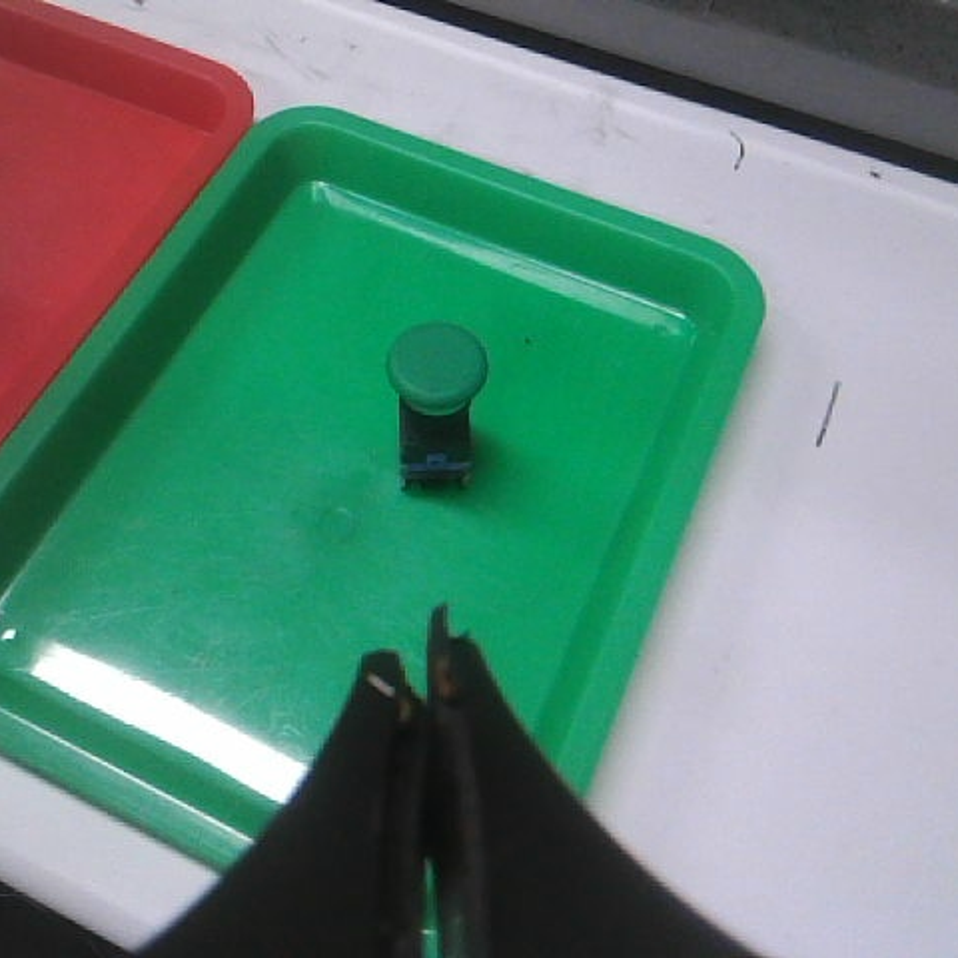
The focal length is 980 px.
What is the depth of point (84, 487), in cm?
42.0
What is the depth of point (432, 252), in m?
0.488
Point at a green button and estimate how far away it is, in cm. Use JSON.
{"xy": [436, 364], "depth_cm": 36.5}
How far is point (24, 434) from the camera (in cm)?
40.0
